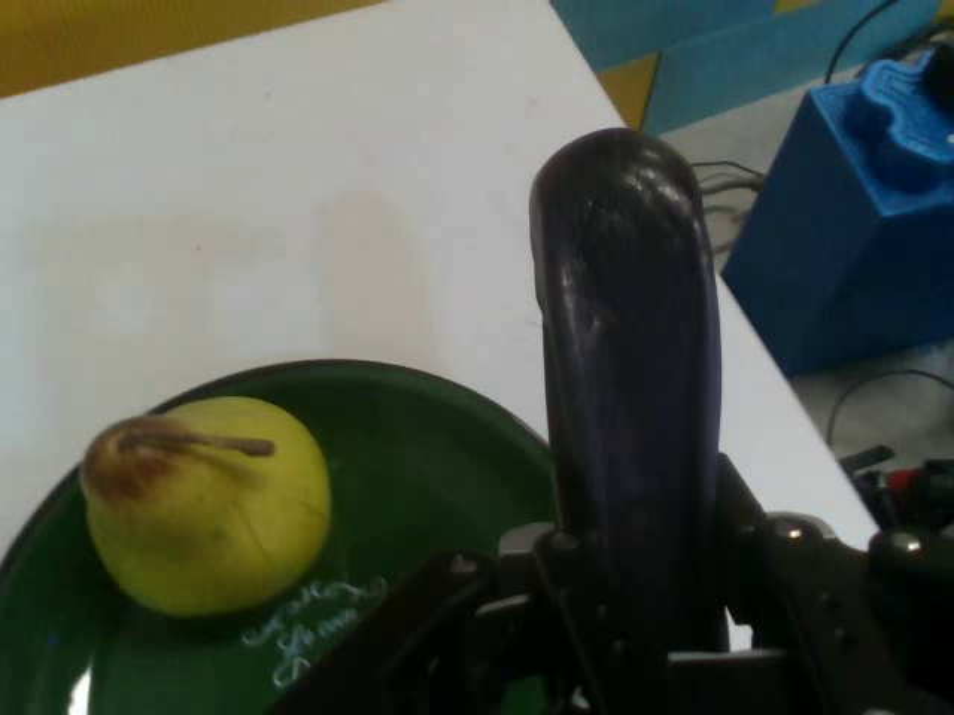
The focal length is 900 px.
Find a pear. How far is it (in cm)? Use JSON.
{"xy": [210, 499], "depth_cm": 27.8}
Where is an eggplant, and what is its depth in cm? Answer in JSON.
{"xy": [634, 388], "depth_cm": 16.2}
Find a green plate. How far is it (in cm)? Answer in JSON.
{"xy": [434, 464], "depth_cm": 35.6}
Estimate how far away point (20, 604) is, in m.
0.31
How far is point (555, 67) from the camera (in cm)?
48.6
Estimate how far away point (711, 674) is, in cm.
11.1
